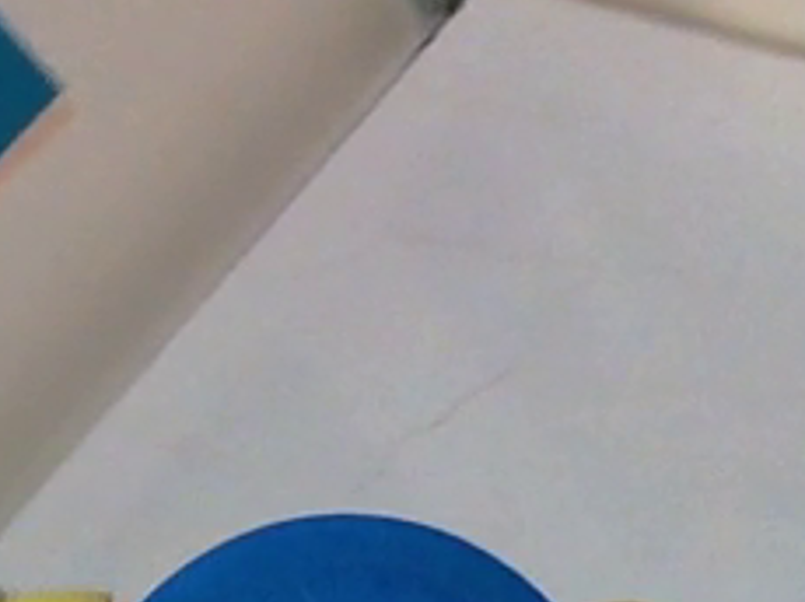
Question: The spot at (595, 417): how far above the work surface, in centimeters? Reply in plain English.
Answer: Its height is 0.0 centimetres.

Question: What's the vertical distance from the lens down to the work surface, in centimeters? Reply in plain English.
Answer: It's 52.5 centimetres up.

